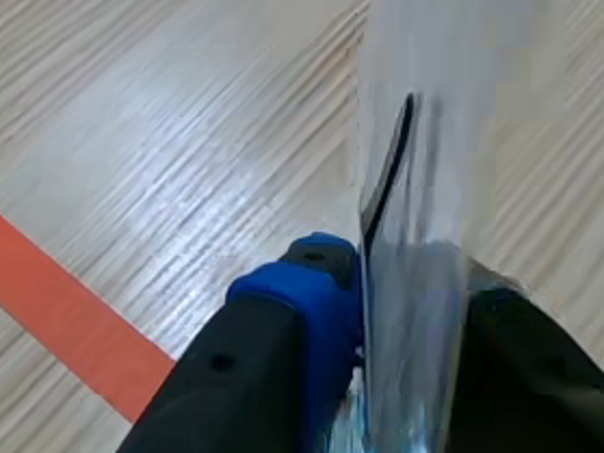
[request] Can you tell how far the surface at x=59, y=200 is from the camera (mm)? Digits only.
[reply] 267
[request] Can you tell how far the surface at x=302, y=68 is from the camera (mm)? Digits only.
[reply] 287
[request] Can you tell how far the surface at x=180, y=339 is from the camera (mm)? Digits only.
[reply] 242
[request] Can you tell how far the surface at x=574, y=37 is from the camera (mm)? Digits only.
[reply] 286
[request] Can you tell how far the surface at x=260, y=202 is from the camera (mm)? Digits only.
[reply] 262
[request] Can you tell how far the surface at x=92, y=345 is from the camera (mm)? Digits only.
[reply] 242
